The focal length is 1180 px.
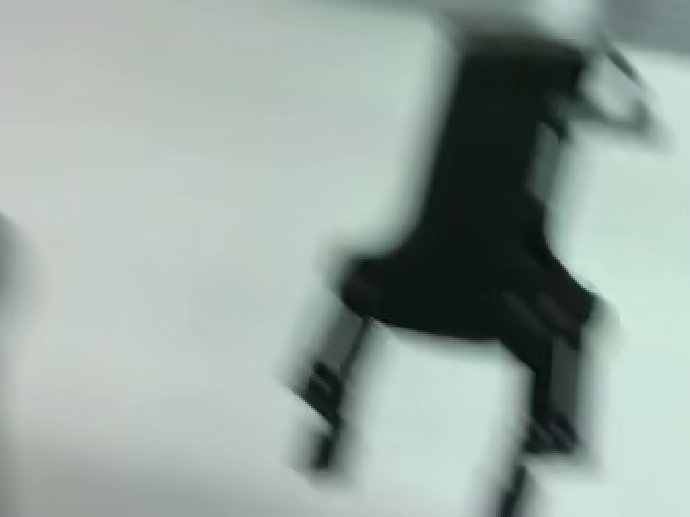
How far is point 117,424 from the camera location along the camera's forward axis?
1.620 ft

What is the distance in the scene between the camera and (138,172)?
0.618m

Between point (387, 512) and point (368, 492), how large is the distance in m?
0.012

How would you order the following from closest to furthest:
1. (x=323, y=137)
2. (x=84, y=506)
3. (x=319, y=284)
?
(x=84, y=506)
(x=319, y=284)
(x=323, y=137)

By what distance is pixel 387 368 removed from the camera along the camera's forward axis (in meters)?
0.528

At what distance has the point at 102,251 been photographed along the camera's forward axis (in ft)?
1.871

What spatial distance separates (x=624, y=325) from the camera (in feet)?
1.837

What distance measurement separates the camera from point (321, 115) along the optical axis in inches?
26.28

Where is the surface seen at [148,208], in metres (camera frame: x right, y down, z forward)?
(-0.097, -0.025, 0.596)

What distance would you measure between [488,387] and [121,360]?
0.161 m

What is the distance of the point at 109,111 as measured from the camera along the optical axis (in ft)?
2.147

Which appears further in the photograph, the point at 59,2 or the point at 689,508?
the point at 59,2

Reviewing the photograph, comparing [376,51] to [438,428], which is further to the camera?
[376,51]

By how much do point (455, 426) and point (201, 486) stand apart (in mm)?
110

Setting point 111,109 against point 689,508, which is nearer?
point 689,508

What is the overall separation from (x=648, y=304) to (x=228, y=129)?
0.801ft

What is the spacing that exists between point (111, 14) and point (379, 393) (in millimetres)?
333

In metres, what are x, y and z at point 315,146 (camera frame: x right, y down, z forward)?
(-0.016, -0.061, 0.646)

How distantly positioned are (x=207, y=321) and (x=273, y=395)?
53 mm

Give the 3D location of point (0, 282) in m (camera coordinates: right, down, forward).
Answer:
(-0.079, 0.006, 0.282)

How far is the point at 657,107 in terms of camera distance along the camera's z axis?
0.702 meters

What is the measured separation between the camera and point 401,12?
29.90 inches

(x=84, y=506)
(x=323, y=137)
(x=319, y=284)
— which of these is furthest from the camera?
(x=323, y=137)
